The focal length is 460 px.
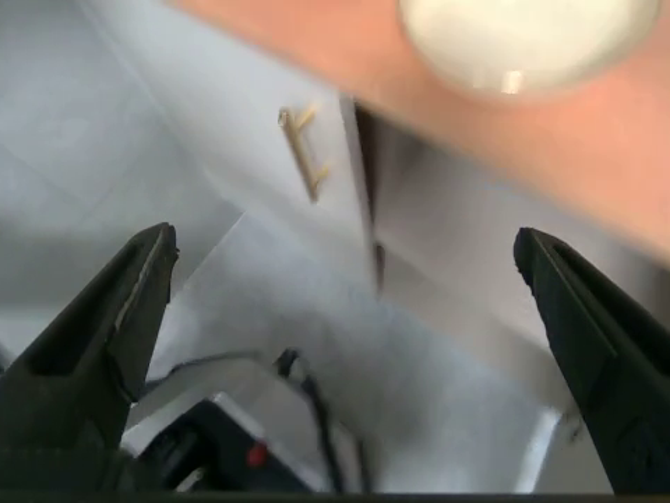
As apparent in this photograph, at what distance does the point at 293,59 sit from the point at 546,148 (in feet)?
0.53

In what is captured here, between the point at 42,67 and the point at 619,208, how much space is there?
2.121ft

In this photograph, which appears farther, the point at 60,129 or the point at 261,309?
the point at 261,309

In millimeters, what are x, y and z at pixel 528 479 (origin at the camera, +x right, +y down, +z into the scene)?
(344, 408, 829)

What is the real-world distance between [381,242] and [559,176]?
1.300ft

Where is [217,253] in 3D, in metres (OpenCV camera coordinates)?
(-0.289, 0.005, 1.114)

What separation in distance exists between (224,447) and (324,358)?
270 millimetres

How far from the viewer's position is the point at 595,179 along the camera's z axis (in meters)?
0.23

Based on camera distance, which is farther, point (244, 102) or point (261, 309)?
point (261, 309)

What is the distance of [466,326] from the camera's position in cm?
81.8

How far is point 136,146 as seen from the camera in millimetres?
750

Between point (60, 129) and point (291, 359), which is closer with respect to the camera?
point (60, 129)

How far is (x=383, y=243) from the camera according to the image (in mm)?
631

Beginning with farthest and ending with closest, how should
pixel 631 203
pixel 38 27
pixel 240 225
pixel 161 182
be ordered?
pixel 240 225, pixel 161 182, pixel 38 27, pixel 631 203

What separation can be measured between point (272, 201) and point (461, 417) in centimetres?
54.0

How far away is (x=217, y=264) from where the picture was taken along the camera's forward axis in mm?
1105

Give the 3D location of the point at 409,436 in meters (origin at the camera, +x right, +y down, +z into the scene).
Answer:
(0.144, 0.358, 0.893)

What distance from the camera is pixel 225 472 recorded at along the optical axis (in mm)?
807

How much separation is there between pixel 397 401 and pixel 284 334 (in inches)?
11.02

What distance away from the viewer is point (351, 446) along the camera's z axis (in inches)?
35.88

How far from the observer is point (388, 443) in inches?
35.33

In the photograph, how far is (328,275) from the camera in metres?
1.03

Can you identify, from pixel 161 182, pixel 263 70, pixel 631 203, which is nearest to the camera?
pixel 631 203
